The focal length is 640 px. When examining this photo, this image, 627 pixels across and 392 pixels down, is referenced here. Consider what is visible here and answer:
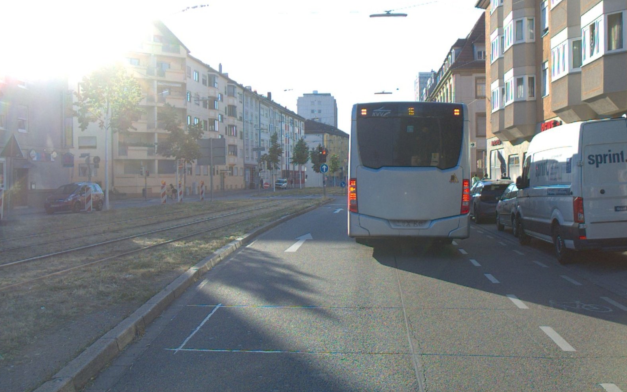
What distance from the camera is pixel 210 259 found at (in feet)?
38.6

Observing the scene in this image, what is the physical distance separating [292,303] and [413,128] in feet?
19.1

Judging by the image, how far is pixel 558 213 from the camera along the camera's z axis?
39.2 feet

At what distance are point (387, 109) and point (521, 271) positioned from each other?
410cm

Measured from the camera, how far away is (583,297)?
8542mm

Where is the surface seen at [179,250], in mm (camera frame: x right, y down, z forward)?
(-2760, 1068, 13313)

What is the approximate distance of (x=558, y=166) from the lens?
39.9ft

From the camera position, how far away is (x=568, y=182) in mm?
11496

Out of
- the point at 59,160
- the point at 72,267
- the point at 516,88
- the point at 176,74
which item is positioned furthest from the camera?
the point at 176,74

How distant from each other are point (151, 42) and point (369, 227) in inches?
2483

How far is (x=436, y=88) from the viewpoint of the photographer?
73.5m

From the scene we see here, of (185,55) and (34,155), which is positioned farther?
(185,55)

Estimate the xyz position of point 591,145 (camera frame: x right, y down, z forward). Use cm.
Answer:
(482, -82, 1087)

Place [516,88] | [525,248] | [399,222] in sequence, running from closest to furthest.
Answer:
[399,222]
[525,248]
[516,88]

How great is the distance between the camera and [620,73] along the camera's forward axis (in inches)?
763

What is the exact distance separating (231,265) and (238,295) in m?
3.28

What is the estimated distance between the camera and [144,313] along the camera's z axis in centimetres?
701

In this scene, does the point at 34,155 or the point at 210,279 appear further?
the point at 34,155

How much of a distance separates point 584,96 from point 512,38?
10.2 meters

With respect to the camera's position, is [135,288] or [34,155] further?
[34,155]

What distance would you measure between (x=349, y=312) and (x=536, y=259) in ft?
21.3

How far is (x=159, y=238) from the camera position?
17.4 m

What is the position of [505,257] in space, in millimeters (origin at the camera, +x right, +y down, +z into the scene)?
(3950, 1202, 12992)
